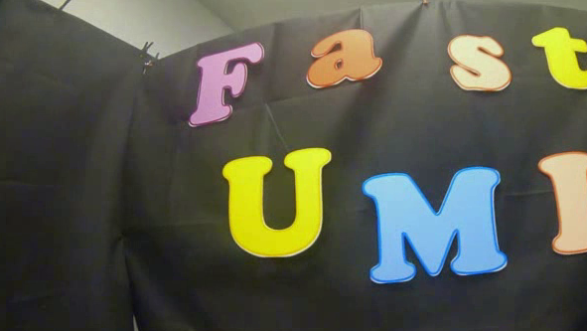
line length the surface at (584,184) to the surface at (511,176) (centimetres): 20
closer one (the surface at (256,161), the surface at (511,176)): surface at (511,176)
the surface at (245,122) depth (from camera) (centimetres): 102
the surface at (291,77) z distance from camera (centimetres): 101
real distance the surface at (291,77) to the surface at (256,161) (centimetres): 33
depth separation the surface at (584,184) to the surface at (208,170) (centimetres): 47
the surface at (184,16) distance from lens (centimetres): 192
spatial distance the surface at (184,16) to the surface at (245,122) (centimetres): 151
